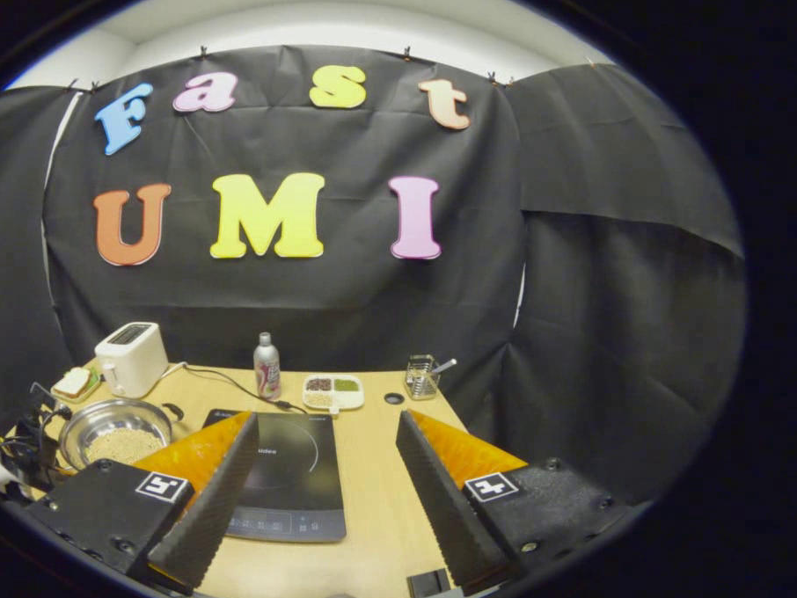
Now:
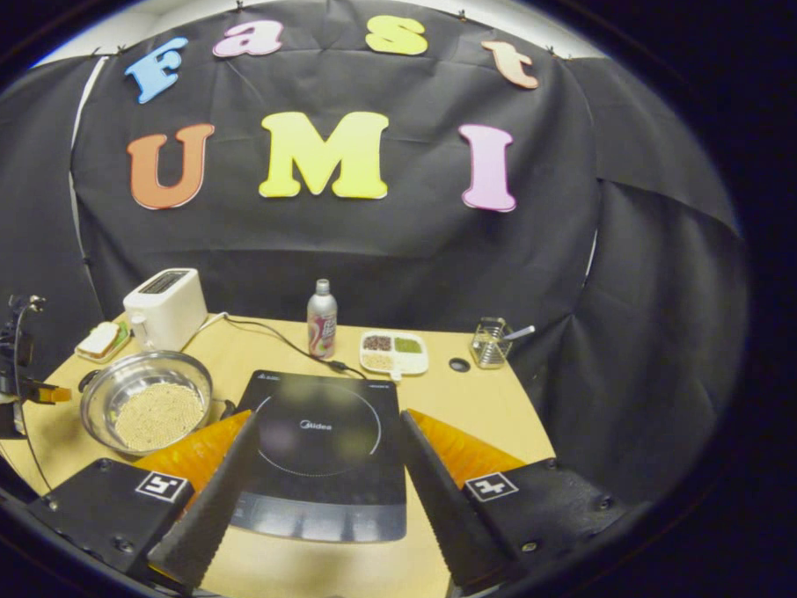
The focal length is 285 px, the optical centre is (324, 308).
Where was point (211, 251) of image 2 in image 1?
[169, 307]
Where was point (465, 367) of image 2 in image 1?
[400, 399]
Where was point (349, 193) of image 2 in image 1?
[289, 253]
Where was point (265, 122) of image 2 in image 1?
[215, 184]
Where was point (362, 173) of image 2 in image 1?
[301, 234]
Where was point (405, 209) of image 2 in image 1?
[340, 264]
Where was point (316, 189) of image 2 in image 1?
[260, 250]
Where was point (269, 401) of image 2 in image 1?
hidden
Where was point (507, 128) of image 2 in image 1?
[433, 176]
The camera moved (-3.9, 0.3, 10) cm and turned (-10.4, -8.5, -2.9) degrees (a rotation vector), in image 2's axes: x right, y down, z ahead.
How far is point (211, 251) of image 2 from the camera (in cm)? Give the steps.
Match in image 1: (169, 307)
Lens distortion: too large to triangulate
Estimated depth ≈ 81.7 cm
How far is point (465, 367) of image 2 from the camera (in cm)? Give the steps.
Match in image 1: (400, 399)
Lens distortion: too large to triangulate
Estimated depth ≈ 59.4 cm
